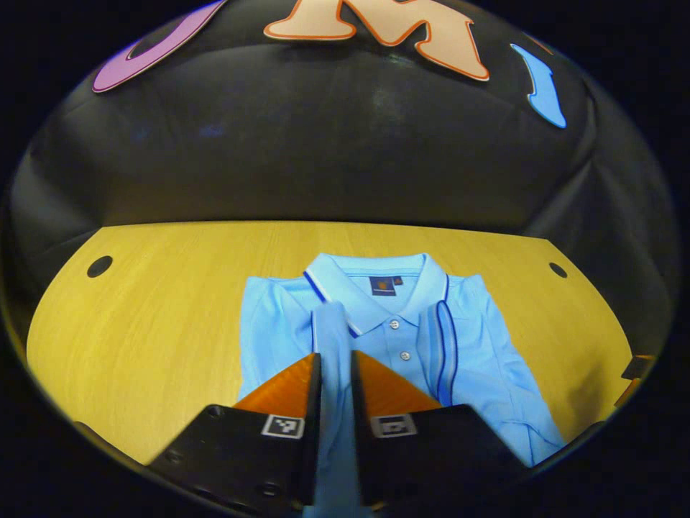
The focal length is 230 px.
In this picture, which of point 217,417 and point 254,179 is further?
point 254,179

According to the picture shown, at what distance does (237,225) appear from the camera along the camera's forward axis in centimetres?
30.0

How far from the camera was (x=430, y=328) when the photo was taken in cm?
17.7

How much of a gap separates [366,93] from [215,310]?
318 millimetres

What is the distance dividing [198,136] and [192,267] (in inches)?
7.37

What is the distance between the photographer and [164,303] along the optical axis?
174mm

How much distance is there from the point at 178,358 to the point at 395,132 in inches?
14.27

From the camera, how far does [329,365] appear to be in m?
0.137

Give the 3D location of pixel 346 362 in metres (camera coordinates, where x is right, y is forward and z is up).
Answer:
(0.002, 0.141, -0.079)

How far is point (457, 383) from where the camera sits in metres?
0.139

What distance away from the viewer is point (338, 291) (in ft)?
0.714

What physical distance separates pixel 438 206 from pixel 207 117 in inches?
14.55

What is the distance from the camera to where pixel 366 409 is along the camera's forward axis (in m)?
0.077

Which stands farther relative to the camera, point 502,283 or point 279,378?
point 502,283

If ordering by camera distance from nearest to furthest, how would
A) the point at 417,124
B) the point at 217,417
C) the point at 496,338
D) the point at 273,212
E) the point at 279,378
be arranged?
the point at 217,417 → the point at 279,378 → the point at 496,338 → the point at 417,124 → the point at 273,212

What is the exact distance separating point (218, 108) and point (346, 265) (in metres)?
0.270

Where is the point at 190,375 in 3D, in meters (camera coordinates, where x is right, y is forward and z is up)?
(-0.117, 0.124, -0.100)

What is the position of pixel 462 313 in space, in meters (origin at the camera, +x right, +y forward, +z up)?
(0.119, 0.204, -0.061)

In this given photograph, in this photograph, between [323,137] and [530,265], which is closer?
[323,137]

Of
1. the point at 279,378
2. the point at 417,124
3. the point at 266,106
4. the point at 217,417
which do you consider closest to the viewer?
the point at 217,417

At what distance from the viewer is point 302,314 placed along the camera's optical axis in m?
0.186

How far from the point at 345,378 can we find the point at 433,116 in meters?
0.345

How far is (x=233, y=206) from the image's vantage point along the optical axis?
289 millimetres
